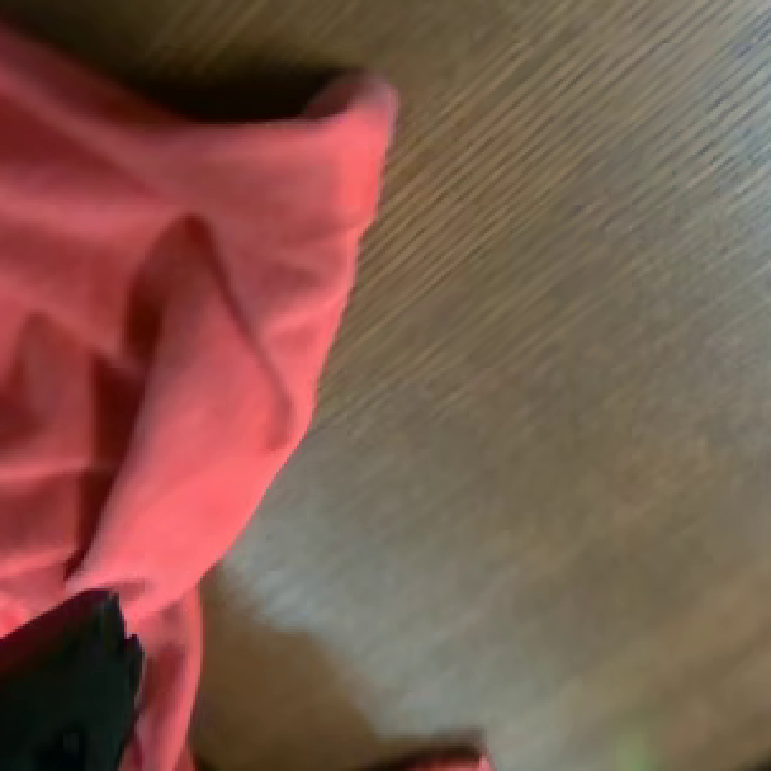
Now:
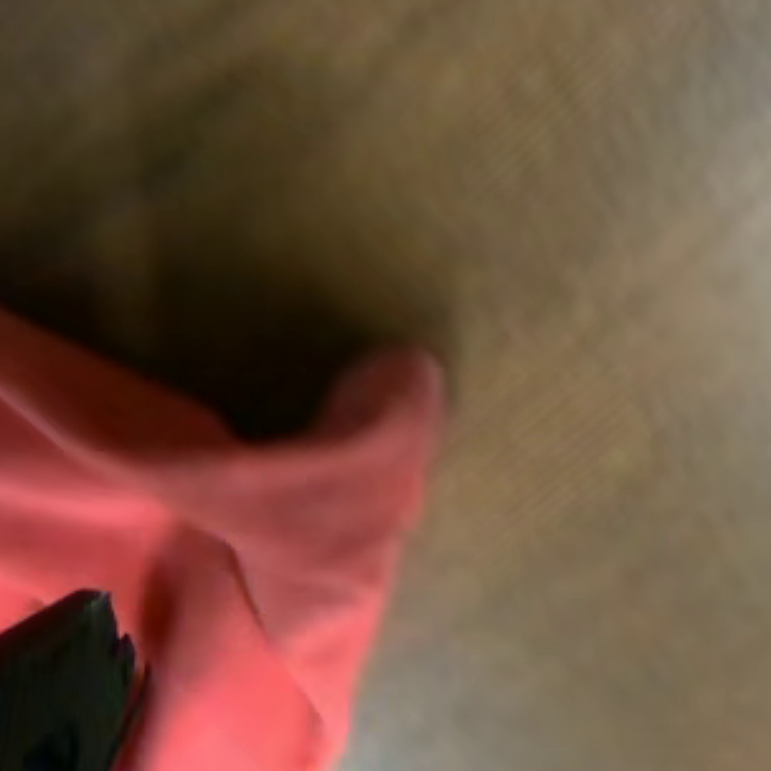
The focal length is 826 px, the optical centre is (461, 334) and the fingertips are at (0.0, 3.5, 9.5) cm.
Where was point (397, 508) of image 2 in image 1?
[360, 200]
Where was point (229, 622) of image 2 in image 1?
[208, 315]
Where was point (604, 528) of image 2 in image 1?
[534, 249]
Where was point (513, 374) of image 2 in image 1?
[459, 100]
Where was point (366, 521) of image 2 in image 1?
[333, 208]
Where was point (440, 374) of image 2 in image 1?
[394, 93]
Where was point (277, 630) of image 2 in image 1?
[252, 315]
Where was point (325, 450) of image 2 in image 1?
[303, 139]
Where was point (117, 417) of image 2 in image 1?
[118, 109]
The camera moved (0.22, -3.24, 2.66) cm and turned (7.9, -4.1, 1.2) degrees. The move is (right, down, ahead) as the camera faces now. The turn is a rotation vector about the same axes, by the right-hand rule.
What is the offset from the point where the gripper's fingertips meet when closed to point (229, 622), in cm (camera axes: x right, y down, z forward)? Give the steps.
Match in image 1: (208, 315)
Lens distortion: small
Corrected for the turn = (208, 315) rotated by (-7.9, 4.1, -1.2) degrees = (271, 433)
Shift in y = 433 - 622 = -189 px
Pixels from centre = 433 - 334 = 99 px
Depth = (focal length * move down - pixels from centre * move ahead) / shift = (826 * (-3.24) - 99 * 2.66) / (-189) = (-2676.24 - 263.34) / (-189) = -2939.58 / (-189) = 15.6 cm
Right of the camera = (x - centre x) * depth / focal length = (229 - 461) * 15.6 / 826 = -4.4 cm
Down from the camera = (y - centre y) * depth / focal length = (622 - 334) * 15.6 / 826 = 5.4 cm
From the fingertips = (right, down, depth) - fingertips = (-4.4, 5.4, 15.6) - (0.0, 3.5, 9.5) = (-4.4, 1.9, 6.1) cm
If I closed now, would that point be between the fingertips? no
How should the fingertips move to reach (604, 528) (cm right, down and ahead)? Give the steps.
Match in image 1: (534, 249)
Lens distortion: small
Corrected for the turn = (534, 249) rotated by (-7.9, 4.1, -1.2) degrees = (593, 361)
Shift in y = 361 - 528 = -167 px
Pixels from centre = 361 - 334 = 27 px
Depth = (focal length * move down - pixels from centre * move ahead) / shift = (826 * (-3.24) - 27 * 2.66) / (-167) = (-2676.24 - 71.82) / (-167) = -2748.06 / (-167) = 16.5 cm
Right of the camera = (x - centre x) * depth / focal length = (604 - 461) * 16.5 / 826 = 2.9 cm
Down from the camera = (y - centre y) * depth / focal length = (528 - 334) * 16.5 / 826 = 3.9 cm
From the fingertips = (right, down, depth) - fingertips = (2.9, 3.9, 16.5) - (0.0, 3.5, 9.5) = (2.9, 0.4, 7.0) cm
If I closed now, would that point be between the fingertips? no
